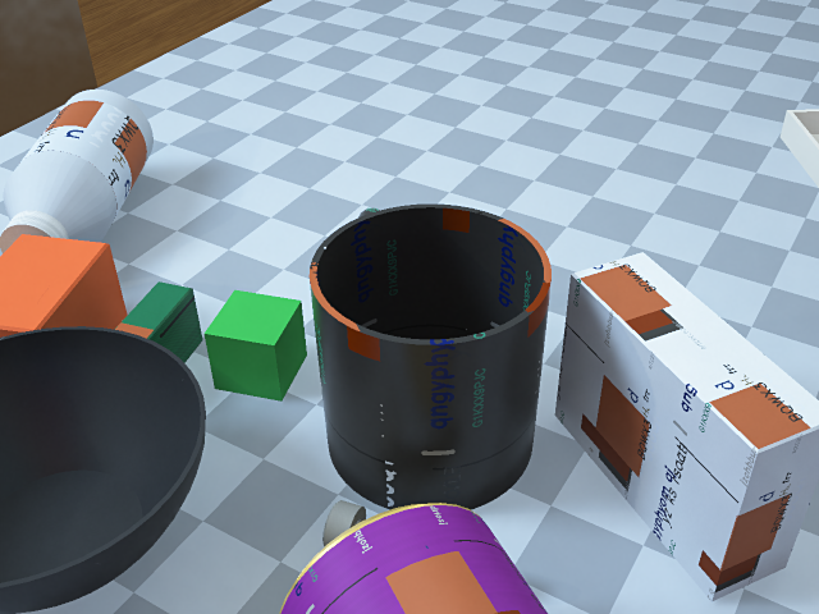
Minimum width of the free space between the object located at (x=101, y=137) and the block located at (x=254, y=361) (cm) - 10.2 centimetres
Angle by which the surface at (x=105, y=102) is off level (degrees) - 19°
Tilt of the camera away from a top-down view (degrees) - 52°
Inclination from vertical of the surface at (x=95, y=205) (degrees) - 12°
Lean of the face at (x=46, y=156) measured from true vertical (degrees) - 87°
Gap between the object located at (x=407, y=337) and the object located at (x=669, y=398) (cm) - 1.1 centimetres
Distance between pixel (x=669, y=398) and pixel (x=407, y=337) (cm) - 13.4 centimetres
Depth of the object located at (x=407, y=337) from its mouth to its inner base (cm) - 8.2 centimetres
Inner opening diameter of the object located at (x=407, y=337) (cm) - 8.4 centimetres
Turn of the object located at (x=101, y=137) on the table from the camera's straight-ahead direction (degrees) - 3°
